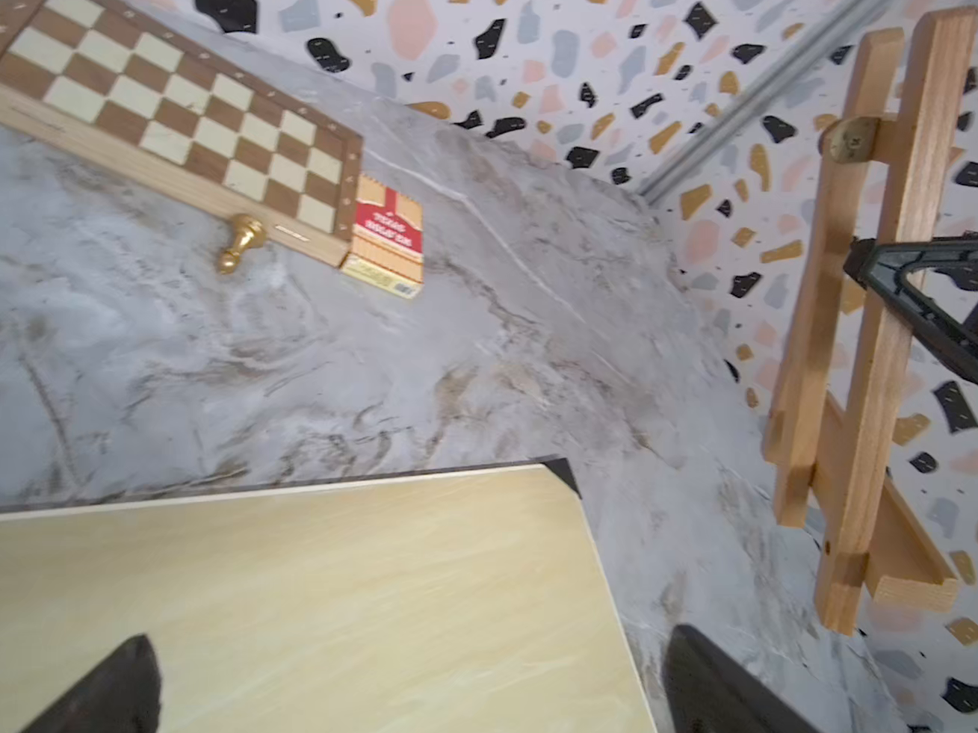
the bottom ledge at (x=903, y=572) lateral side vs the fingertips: Right.
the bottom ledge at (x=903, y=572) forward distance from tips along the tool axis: 0.113 metres.
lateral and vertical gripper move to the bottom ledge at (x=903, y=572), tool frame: Right by 0.236 metres and down by 0.102 metres.
